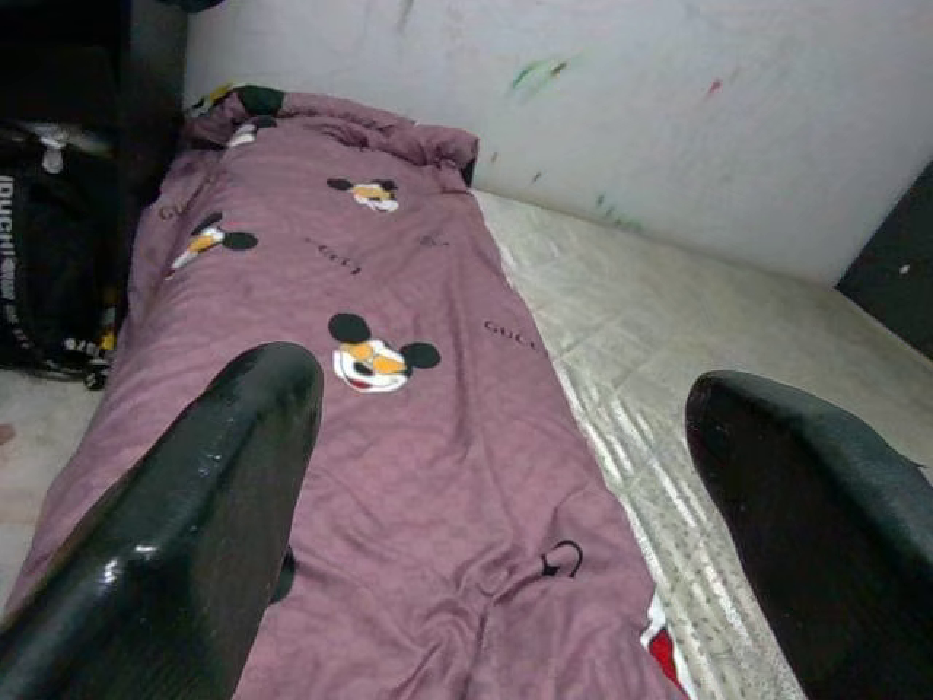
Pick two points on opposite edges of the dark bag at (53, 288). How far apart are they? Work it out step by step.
Actual size ~ 33.6 cm
Endpoints: (53, 174), (53, 375)
Size in the image = 375 - 174 = 201 px
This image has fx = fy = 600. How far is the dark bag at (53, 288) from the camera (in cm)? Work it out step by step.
Depth = focal length * actual size / size in the image = 600 * 33.6 / 201 = 100.3 cm
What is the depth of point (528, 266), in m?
1.15
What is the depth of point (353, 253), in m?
0.89
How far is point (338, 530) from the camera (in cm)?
48.7
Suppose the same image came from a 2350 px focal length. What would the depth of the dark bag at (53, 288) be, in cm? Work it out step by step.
Depth = focal length * actual size / size in the image = 2350 * 33.6 / 201 = 392.8 cm
